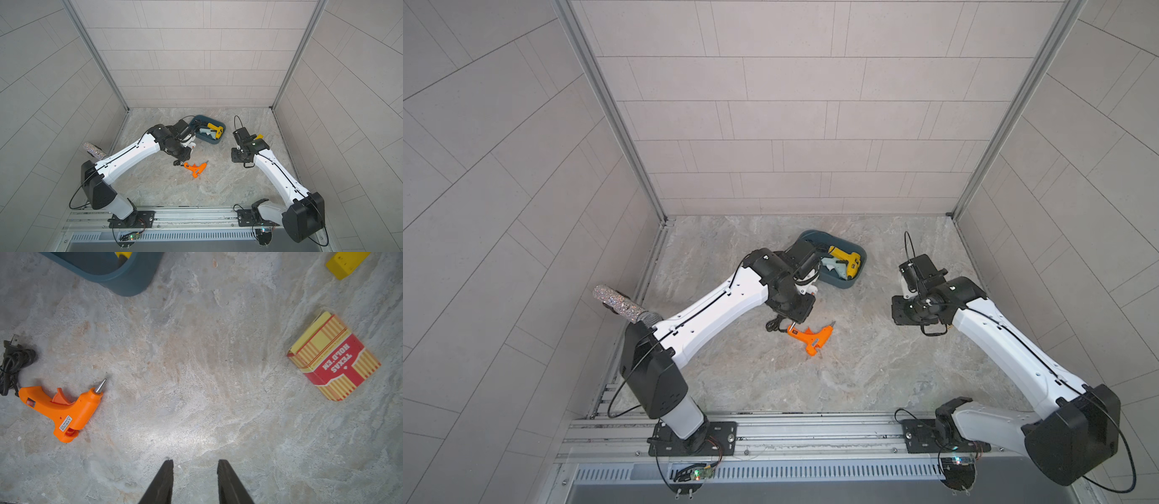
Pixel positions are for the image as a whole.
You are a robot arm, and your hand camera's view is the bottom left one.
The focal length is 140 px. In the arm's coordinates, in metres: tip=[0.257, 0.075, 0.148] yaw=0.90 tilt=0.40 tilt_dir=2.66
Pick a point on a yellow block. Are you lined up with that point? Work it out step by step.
Yellow block: at (346, 263)
Where the gripper would land: (203, 412)
Error right in the image ≈ 0.184 m
Error up in the image ≈ 0.192 m
Image right, in the arm's axes = (cos(yaw), sin(yaw)) = (cos(0.90), sin(0.90)) = (0.622, 0.783)
Image up, in the arm's axes = (-sin(yaw), cos(yaw)) = (-0.783, 0.622)
Move = error right × image right + error up × image up = 0.184 × (0.622, 0.783) + 0.192 × (-0.783, 0.622) = (-0.036, 0.263) m
New position = tip + move = (0.257, 0.075) + (-0.036, 0.263) = (0.221, 0.338) m
Distance to move = √((-0.036)² + 0.263²) = 0.265 m
Lined up (within 0.02 m)? 0.265 ≥ 0.02, so no
